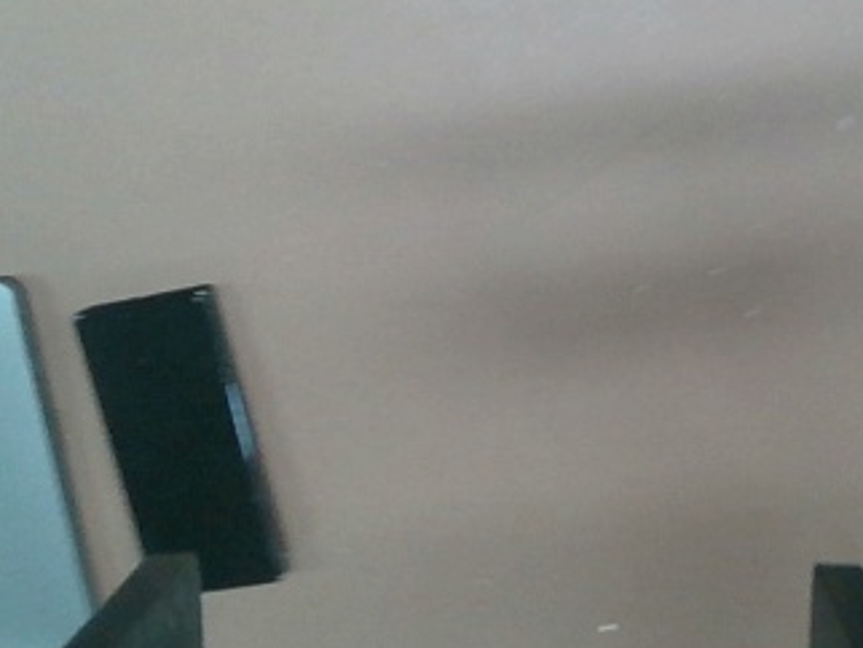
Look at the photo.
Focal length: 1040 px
How deep is the phone relative to the fingertips, in the gripper's pointing direction, in cm?
35 cm.

Which side of the fingers is the phone on, and how far over, in cm?
20 cm left.

